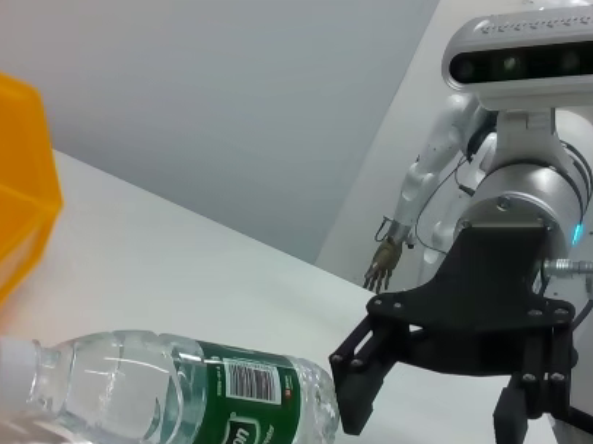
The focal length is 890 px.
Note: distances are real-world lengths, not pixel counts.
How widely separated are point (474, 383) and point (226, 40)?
40.9 cm

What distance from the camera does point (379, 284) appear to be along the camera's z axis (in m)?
2.482

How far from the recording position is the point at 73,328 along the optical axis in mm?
524

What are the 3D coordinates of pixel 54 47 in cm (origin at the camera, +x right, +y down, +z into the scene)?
(-23.6, -17.1, 87.3)

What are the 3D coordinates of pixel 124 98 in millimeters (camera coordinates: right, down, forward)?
(-173, -124, 894)

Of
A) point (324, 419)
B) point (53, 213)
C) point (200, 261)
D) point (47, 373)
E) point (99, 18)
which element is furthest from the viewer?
point (99, 18)

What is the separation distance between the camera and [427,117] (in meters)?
2.739

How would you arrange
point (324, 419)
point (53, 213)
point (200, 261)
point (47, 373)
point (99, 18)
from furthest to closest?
point (99, 18)
point (200, 261)
point (53, 213)
point (324, 419)
point (47, 373)

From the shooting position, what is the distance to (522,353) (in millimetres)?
402

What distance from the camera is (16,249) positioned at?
46.2 cm

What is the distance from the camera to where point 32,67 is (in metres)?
0.878

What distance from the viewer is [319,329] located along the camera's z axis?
27.15 inches

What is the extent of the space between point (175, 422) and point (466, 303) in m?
0.150

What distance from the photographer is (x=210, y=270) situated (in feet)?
2.334

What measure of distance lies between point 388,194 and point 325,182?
1.869 metres

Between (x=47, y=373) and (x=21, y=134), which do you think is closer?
(x=47, y=373)

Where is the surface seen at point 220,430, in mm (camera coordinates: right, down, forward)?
(-36, 100, 419)

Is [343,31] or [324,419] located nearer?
[324,419]

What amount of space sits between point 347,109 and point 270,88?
0.083 metres

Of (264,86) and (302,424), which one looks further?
(264,86)

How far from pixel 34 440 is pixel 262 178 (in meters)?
0.554

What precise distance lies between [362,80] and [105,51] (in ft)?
0.842

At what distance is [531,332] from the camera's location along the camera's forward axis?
1.327ft
